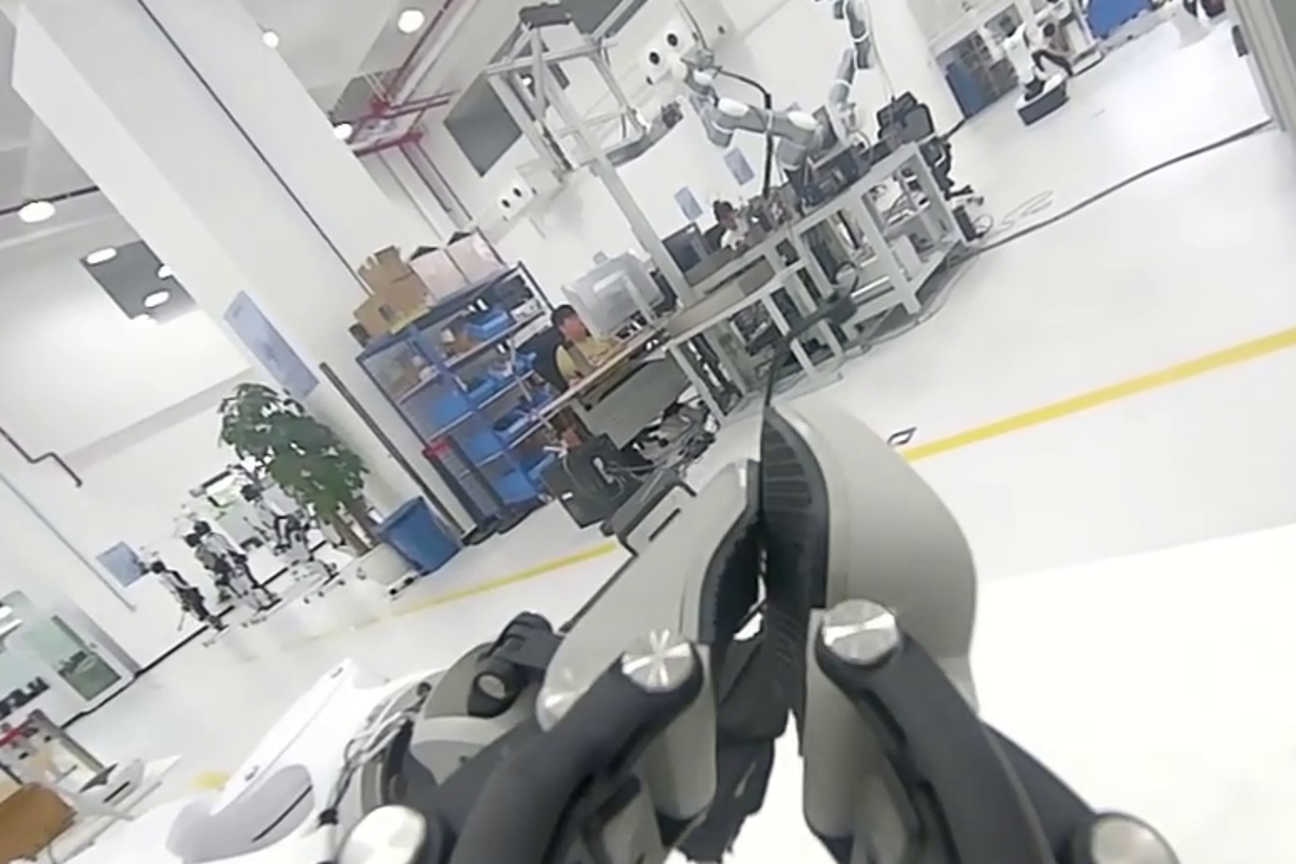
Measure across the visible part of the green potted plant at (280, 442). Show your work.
Real size ~ 111.0 cm
Opposite edges: (225, 402), (367, 505)
Apparent size = sqrt((367 - 225)**2 + (505 - 402)**2) = 175 px
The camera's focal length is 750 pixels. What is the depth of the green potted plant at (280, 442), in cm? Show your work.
Distance from the camera = focal length * real size / apparent size = 750 * 111.0 / 175 = 475.7 cm
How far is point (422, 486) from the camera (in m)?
4.957
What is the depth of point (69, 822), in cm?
217.3
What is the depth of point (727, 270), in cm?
431.7
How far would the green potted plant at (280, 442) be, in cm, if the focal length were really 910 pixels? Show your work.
Distance from the camera = focal length * real size / apparent size = 910 * 111.0 / 175 = 577.2 cm
